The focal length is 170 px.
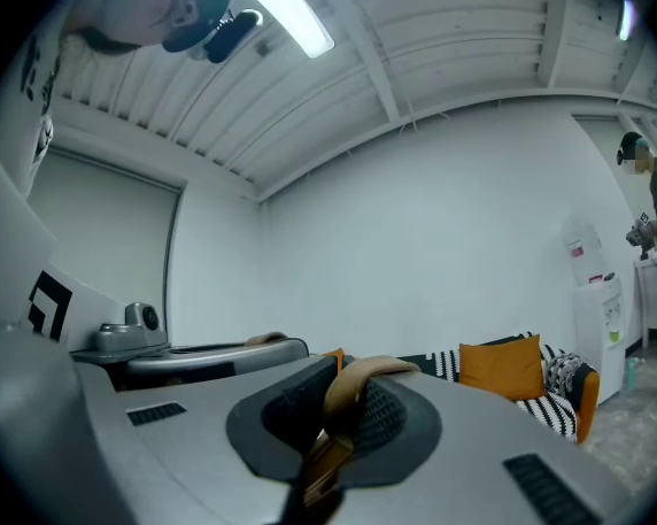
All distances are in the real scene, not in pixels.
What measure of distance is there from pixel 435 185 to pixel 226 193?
232.8cm

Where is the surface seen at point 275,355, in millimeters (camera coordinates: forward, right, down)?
(102, -35, 59)

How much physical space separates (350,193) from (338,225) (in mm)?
377

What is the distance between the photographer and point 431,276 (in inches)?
49.37

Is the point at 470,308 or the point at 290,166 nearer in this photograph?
the point at 470,308

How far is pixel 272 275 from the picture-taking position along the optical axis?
217.2 centimetres

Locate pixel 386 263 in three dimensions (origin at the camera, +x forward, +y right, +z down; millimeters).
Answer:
(1465, 503, 8)

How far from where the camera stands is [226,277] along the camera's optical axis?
5.796 ft

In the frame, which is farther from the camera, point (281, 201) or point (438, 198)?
point (281, 201)

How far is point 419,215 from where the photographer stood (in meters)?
1.381

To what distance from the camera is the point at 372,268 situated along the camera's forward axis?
1.525m

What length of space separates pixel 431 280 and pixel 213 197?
242.8 cm

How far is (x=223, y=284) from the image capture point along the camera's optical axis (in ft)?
5.634

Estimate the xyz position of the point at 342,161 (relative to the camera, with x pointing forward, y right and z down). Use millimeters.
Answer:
(1924, 161, -1207)

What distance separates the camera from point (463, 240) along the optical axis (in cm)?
116.1

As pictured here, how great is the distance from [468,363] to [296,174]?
2515mm

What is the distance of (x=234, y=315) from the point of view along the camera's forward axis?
172.5 cm

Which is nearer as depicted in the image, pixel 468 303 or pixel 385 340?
pixel 468 303

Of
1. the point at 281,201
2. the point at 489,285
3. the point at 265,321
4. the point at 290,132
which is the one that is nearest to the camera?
the point at 489,285

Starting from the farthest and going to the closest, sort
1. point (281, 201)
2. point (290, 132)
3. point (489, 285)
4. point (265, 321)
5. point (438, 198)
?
point (281, 201) > point (265, 321) > point (290, 132) > point (438, 198) > point (489, 285)

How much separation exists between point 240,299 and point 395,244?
5.634 feet

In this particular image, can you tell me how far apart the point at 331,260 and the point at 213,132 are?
1896 mm

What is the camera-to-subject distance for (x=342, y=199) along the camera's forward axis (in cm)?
182.3
